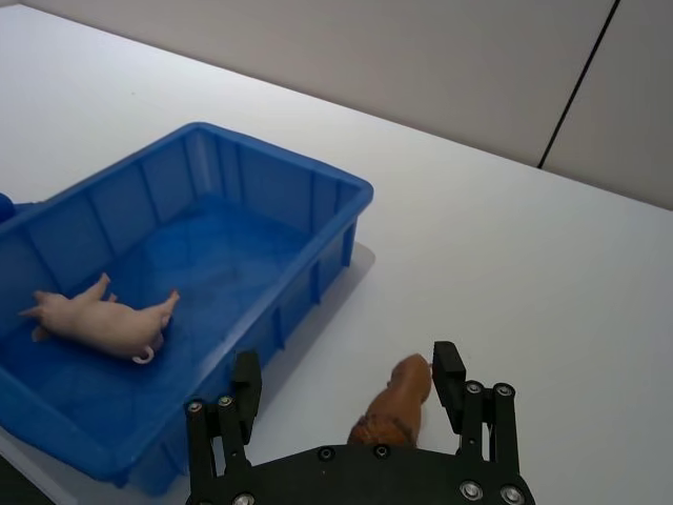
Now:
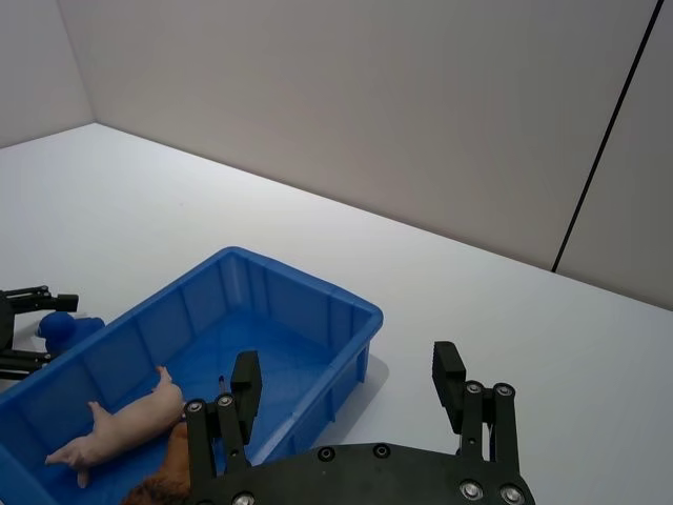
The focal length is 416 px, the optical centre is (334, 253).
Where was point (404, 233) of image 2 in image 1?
[385, 128]
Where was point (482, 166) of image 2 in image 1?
[473, 49]
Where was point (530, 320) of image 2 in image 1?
[517, 211]
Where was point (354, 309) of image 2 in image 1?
[341, 184]
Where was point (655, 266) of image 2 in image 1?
[644, 157]
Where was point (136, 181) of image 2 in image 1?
[78, 69]
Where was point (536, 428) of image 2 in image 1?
[526, 308]
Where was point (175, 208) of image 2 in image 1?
[127, 99]
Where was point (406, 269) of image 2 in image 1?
[388, 163]
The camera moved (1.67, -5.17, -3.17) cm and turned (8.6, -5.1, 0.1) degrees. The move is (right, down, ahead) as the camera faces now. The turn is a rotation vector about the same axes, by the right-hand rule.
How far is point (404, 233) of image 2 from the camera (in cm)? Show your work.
Same point in image 1: (385, 128)
Lens distortion: small
With the camera's turn undone = (385, 128) rotated by (-8.6, 5.1, -0.1) degrees = (421, 192)
Disparity in y = 192 - 233 = -41 px
Pixels from centre = 192 - 253 = -61 px
Depth = (focal length * move down - pixels from centre * move ahead) / disparity = (416 * (-5.17) - (-61) * (-3.17)) / (-41) = (-2150.72 - 193.37) / (-41) = -2344.09 / (-41) = 57.2 cm
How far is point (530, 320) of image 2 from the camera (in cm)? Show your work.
Same point in image 1: (517, 211)
Lens distortion: small
With the camera's turn undone = (517, 211) rotated by (-8.6, 5.1, -0.1) degrees = (562, 273)
Disparity in y = 273 - 320 = -47 px
Pixels from centre = 273 - 253 = 20 px
Depth = (focal length * move down - pixels from centre * move ahead) / disparity = (416 * (-5.17) - 20 * (-3.17)) / (-47) = (-2150.72 - (-63.4)) / (-47) = -2087.32 / (-47) = 44.4 cm
